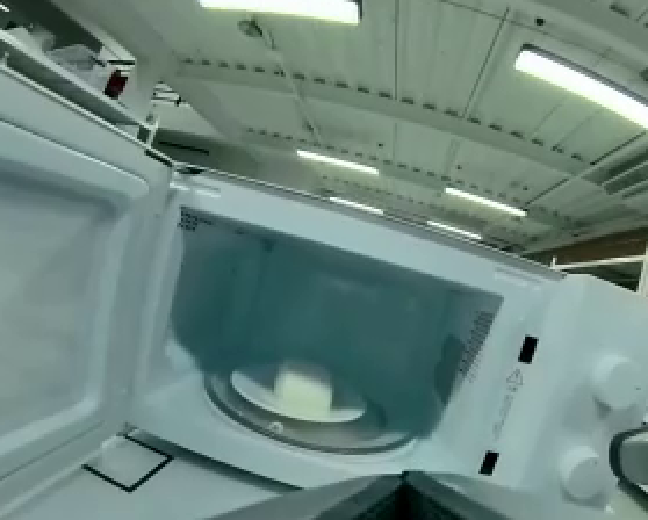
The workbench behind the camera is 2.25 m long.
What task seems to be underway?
Loading or unloading a microwave

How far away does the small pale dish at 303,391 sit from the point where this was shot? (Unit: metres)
0.346

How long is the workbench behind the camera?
2.25 m

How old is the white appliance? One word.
Unknown

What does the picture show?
An open white microwave with a pale block on a white dish inside, beneath a ceiling with bright strip lights.

